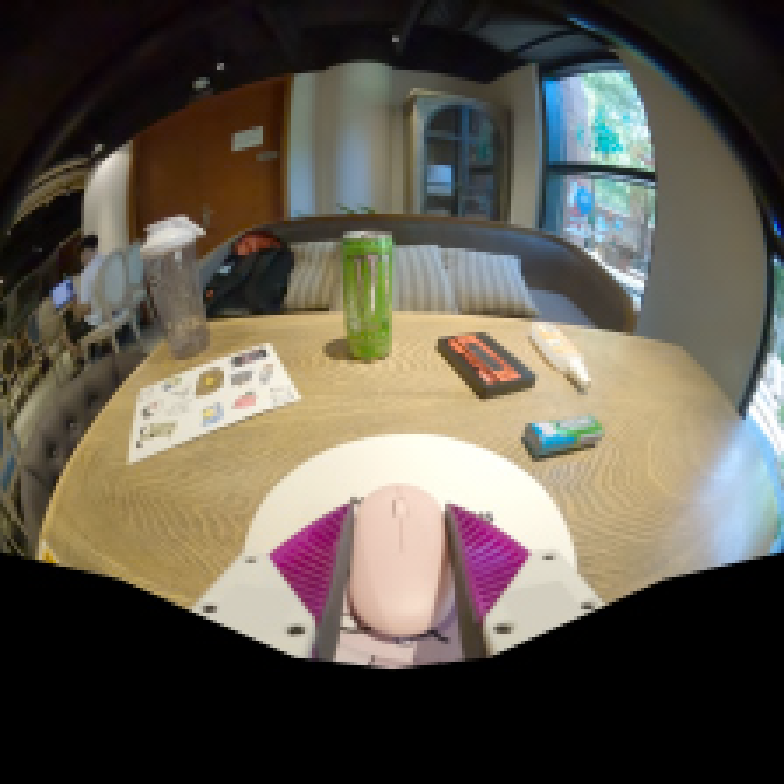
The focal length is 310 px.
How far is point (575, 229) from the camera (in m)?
1.60
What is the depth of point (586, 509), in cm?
20.0
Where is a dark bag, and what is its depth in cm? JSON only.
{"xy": [253, 285], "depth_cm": 102.7}
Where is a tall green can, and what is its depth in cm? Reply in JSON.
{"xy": [365, 253], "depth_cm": 29.6}
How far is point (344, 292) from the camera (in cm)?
33.6
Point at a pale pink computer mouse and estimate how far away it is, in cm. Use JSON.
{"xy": [400, 582], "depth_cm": 12.5}
